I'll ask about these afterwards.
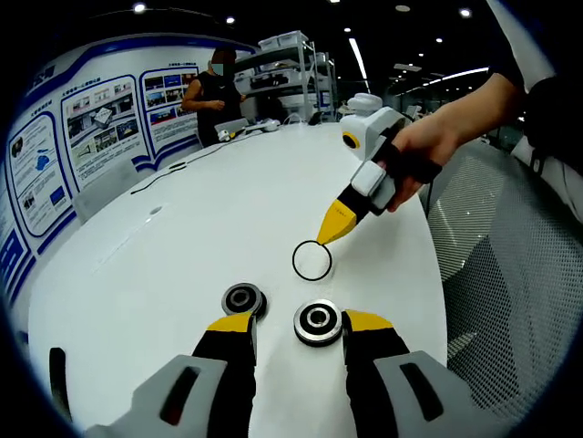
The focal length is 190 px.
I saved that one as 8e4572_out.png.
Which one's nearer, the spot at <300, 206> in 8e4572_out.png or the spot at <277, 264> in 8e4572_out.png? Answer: the spot at <277, 264> in 8e4572_out.png
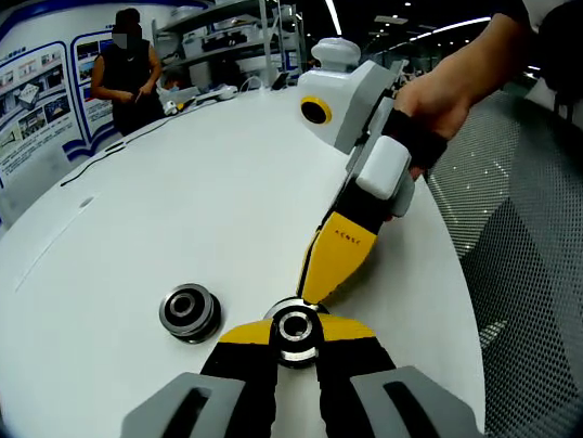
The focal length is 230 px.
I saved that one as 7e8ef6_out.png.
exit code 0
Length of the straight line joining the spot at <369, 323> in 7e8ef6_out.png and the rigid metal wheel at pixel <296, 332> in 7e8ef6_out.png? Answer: around 4.9 cm
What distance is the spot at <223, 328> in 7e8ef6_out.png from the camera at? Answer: around 14.3 cm
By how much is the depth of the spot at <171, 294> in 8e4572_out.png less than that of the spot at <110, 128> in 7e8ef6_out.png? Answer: 143.5 cm
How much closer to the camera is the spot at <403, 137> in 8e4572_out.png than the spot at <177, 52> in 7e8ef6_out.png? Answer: 178.3 cm
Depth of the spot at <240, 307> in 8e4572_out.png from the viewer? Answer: around 16.3 cm
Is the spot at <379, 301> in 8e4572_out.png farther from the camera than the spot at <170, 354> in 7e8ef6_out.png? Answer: yes
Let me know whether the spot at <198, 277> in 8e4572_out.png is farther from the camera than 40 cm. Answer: no
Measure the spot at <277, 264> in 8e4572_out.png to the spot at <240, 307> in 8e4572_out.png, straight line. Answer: around 8.2 cm
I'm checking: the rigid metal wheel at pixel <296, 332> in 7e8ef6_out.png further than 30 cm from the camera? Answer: no
